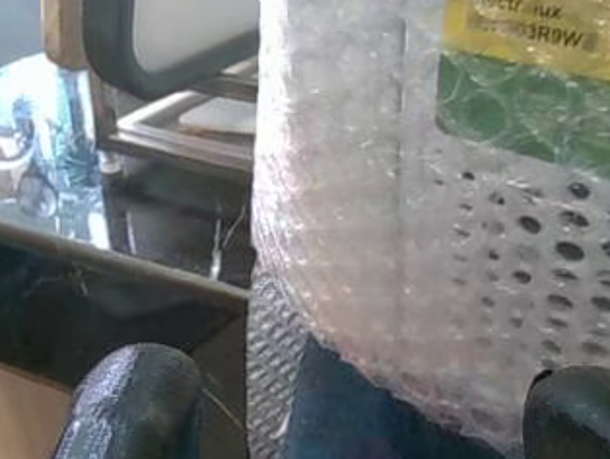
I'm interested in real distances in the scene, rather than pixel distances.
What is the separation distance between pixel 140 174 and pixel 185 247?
0.255ft

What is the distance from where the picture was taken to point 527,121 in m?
0.112

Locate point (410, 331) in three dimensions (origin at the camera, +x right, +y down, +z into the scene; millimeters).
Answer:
(20, 19, 146)

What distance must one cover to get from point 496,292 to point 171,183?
0.997 feet

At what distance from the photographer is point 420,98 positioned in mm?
121

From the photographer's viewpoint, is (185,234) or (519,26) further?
(185,234)

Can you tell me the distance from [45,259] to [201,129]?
0.112 metres

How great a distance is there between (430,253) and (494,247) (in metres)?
0.013

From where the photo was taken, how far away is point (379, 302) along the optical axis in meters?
0.148

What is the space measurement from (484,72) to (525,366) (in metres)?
0.051

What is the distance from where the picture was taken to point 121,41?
297 millimetres

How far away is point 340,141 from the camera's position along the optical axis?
0.447 ft

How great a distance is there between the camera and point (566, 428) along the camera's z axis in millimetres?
97

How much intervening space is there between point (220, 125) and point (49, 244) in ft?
0.381

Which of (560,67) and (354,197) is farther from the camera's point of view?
(354,197)

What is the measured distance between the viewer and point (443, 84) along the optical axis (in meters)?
0.117

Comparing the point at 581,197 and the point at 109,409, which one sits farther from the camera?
the point at 581,197

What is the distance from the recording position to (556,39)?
10.4 cm

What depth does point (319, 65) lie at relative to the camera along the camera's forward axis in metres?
0.131

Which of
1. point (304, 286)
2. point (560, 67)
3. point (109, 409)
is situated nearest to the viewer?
point (109, 409)

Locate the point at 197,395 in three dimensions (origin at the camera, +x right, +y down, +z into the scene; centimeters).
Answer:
(-1.3, 2.0, 9.5)

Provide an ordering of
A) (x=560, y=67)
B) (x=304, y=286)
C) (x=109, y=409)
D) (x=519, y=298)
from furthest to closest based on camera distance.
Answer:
(x=304, y=286), (x=519, y=298), (x=560, y=67), (x=109, y=409)

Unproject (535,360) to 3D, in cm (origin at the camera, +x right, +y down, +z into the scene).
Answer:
(3.8, 2.2, 13.1)
